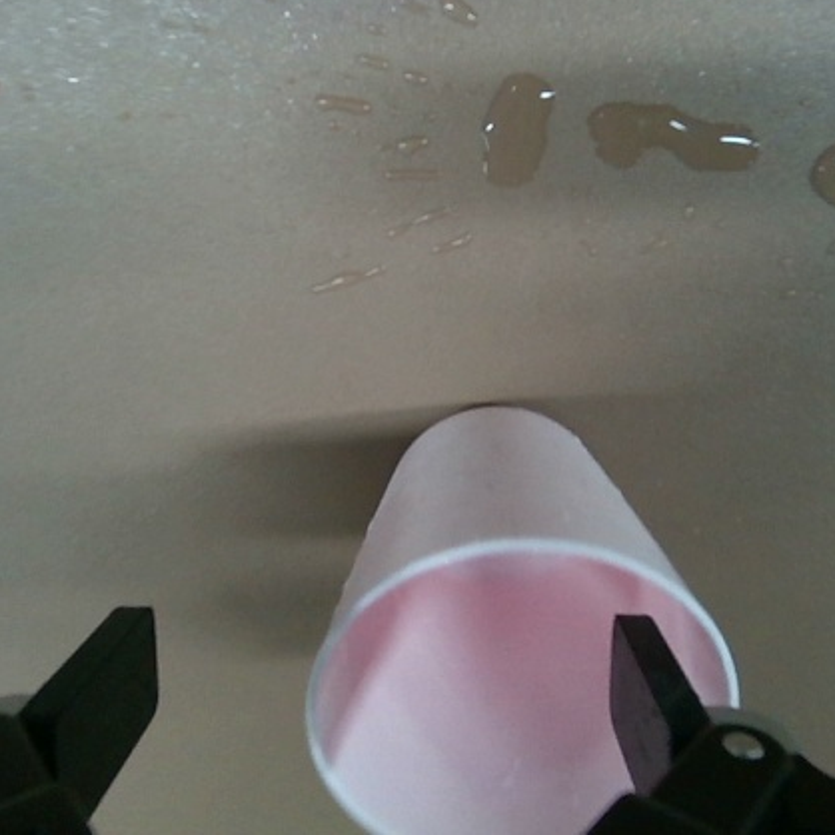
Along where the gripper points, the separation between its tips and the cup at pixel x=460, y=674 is 0.024 meters.
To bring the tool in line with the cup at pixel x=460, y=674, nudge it right.
